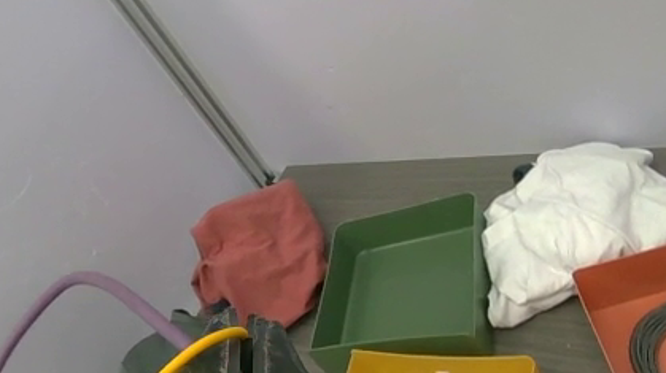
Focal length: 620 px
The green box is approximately 19.2 centimetres in width.
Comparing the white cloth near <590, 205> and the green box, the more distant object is the green box.
